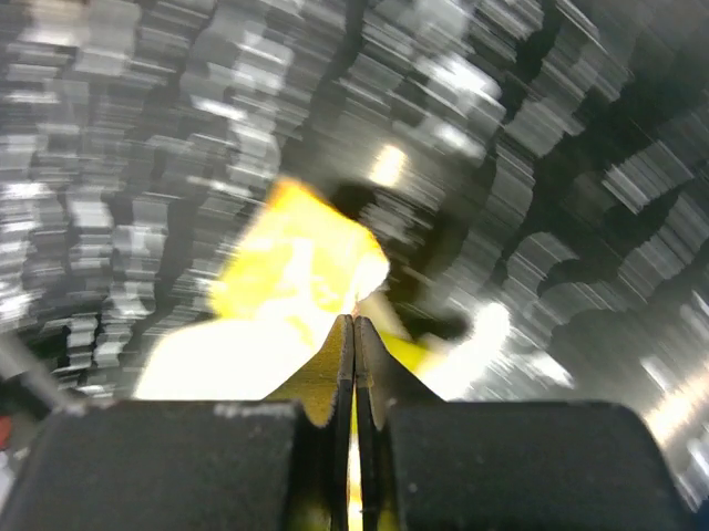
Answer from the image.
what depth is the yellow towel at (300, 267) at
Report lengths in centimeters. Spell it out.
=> twenty-five centimetres
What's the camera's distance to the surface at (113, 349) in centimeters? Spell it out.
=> thirty-five centimetres
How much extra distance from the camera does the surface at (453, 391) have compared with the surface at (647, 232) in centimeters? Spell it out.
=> five centimetres
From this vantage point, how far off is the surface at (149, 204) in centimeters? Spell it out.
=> thirty centimetres
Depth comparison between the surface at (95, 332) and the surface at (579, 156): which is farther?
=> the surface at (95, 332)
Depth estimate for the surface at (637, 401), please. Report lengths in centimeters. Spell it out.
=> twenty-one centimetres
